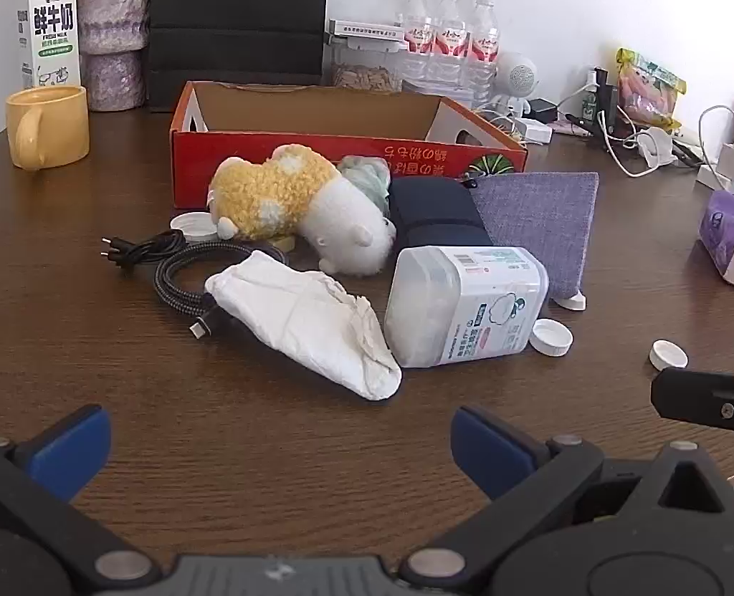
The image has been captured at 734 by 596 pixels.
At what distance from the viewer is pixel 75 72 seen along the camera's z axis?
623mm

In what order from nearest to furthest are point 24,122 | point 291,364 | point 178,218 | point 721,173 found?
1. point 291,364
2. point 178,218
3. point 24,122
4. point 721,173

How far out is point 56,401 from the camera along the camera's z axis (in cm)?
23.9

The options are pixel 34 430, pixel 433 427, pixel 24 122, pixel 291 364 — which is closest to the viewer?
pixel 34 430

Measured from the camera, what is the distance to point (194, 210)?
0.447 meters

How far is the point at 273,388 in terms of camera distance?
0.918 ft

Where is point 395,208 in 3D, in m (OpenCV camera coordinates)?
(0.023, -0.069, 0.413)

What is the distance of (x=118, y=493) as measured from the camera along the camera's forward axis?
0.205 m

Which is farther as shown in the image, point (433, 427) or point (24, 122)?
point (24, 122)

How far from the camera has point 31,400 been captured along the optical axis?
0.774 feet

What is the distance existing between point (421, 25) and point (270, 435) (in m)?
0.772

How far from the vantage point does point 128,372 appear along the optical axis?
269 mm

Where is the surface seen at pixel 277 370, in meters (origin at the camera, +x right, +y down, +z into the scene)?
(-0.049, 0.040, 0.292)

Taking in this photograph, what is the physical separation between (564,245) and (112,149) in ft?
1.647

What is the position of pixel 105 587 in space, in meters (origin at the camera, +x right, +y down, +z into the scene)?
(-0.030, 0.035, 0.052)

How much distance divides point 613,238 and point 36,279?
54.1 cm

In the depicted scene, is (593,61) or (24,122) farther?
(593,61)

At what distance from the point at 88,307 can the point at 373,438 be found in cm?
19.8

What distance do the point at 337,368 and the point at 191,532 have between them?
0.115 meters

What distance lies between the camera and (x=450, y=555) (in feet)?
0.213

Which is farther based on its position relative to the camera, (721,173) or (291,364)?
(721,173)

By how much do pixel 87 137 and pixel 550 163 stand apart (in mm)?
625

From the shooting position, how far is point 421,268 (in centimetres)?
28.3
